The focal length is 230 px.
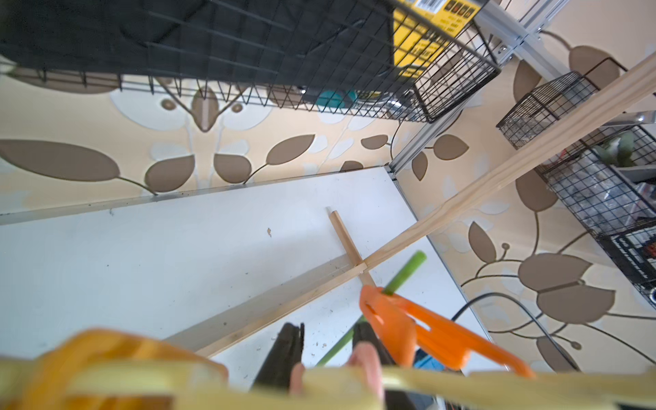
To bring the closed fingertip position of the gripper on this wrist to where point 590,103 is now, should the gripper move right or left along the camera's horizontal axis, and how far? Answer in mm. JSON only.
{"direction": "right", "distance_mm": 224}

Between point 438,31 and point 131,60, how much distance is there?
18.0 centimetres

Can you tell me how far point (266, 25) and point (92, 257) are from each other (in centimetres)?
41.1

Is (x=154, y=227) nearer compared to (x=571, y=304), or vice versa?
(x=154, y=227)

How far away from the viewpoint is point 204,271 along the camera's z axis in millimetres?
383

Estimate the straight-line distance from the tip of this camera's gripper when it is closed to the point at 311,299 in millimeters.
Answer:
327

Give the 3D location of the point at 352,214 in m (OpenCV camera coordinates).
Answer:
(0.066, 0.023, 0.589)

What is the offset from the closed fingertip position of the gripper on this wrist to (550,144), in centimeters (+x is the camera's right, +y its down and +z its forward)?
(21.5, -10.5, 12.4)

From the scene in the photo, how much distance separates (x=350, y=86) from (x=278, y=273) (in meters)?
0.347

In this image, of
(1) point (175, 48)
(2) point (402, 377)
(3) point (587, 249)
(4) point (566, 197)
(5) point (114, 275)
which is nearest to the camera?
(2) point (402, 377)

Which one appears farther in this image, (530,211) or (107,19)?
(530,211)

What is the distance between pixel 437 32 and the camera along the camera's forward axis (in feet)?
0.505

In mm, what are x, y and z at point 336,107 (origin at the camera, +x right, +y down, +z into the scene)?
(8, -79, 197)

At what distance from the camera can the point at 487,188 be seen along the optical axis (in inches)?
10.74

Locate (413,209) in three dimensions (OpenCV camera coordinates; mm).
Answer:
(298, 17, 791)

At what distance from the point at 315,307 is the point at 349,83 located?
373mm

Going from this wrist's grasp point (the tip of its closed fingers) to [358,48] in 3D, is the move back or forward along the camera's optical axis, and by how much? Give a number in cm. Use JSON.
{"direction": "forward", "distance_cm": 5.3}

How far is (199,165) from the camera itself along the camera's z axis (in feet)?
1.363

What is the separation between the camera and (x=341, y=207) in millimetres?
586

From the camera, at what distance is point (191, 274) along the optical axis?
373 mm

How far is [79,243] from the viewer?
33.4cm

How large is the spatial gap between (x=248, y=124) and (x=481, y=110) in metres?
0.579

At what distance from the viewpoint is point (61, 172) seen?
31.3cm

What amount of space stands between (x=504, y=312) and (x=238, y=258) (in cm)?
70.1

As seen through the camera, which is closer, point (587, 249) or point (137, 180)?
point (137, 180)

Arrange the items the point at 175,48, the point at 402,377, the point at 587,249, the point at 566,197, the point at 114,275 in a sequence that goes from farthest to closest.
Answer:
the point at 587,249, the point at 566,197, the point at 114,275, the point at 175,48, the point at 402,377

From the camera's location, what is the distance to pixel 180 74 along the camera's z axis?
12.2 cm
